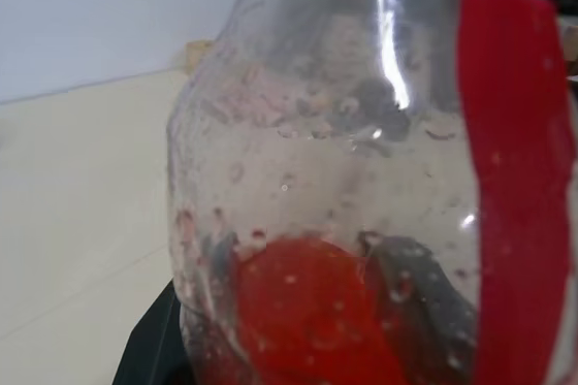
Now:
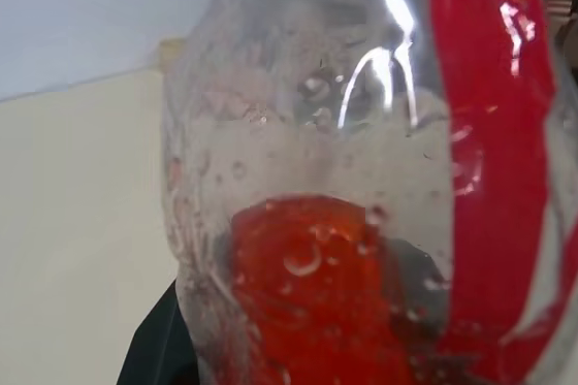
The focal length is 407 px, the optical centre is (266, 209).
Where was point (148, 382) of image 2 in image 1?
on the gripper
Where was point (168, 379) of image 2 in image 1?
on the gripper
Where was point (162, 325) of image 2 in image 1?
on the gripper
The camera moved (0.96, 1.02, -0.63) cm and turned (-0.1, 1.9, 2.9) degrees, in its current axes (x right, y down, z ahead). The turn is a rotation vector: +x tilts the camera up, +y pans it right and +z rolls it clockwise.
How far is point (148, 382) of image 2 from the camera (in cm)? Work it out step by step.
Match in image 1: it moves with the camera, so can't triangulate
Depth by eye ≈ 6.1 cm
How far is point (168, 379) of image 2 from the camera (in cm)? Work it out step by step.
Match in image 1: it moves with the camera, so can't triangulate
Depth by eye ≈ 6.1 cm
